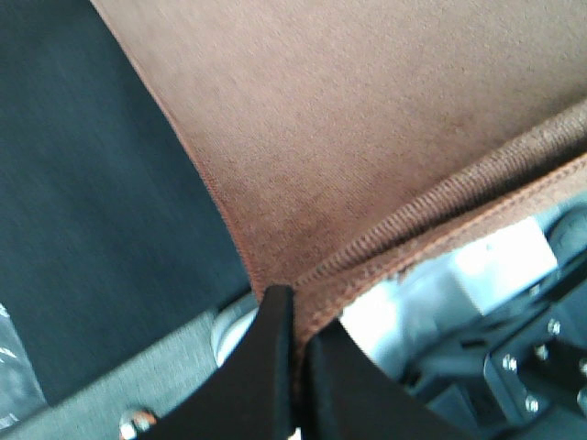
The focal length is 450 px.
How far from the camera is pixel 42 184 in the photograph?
1.048 ft

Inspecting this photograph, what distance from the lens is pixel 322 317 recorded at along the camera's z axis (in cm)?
9.6

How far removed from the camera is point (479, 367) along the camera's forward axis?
1.181 ft

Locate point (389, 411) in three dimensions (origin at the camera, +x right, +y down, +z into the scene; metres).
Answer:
(0.014, 0.030, 0.065)

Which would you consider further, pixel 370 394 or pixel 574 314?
pixel 574 314

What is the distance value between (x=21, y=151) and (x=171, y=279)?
0.446 ft

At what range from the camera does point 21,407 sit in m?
0.311

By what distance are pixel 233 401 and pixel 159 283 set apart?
0.930 feet

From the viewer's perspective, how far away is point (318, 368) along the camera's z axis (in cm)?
7.9

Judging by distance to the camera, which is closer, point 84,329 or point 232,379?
point 232,379

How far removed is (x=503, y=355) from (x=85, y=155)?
350 millimetres

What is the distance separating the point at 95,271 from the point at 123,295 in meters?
0.026

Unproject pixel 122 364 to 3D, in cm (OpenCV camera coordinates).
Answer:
(-12.1, 11.8, 32.8)

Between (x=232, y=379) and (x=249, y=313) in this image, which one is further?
(x=249, y=313)

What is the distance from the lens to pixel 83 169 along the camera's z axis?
1.070ft

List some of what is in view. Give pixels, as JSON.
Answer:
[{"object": "towel", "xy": [367, 138]}]

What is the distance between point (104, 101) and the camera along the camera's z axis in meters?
0.331

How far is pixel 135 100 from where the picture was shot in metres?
0.336
